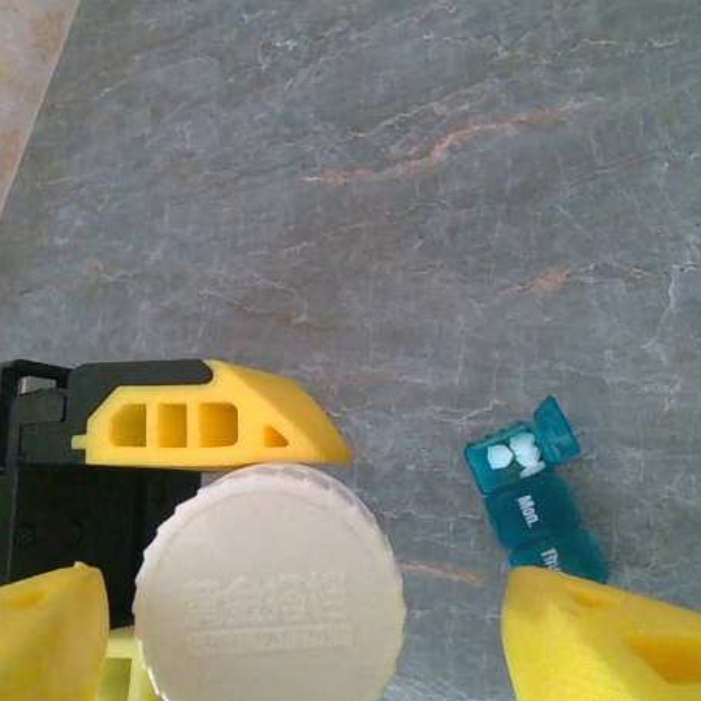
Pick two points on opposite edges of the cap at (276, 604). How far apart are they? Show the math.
Physical span ≈ 4.1 cm
Edge pixels: (136, 604), (403, 604)
Span in pixels = 403 - 136 = 267 px
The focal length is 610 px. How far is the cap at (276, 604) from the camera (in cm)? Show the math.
Depth = focal length × physical span / span in pixels = 610 × 4.1 / 267 = 9.4 cm
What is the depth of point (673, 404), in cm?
29.7
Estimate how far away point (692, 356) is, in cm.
29.6
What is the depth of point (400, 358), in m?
0.374
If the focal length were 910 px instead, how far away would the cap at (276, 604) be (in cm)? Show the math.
Depth = focal length × physical span / span in pixels = 910 × 4.1 / 267 = 14.0 cm
